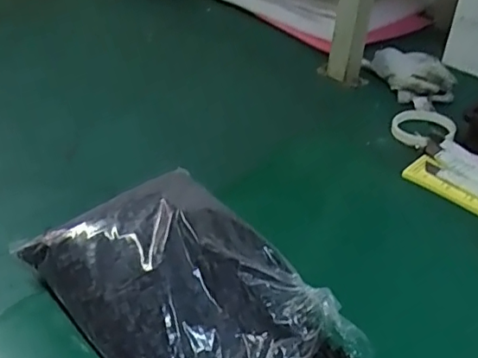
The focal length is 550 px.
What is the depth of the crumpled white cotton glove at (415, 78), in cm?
90.9
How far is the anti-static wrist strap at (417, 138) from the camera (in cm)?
79.3
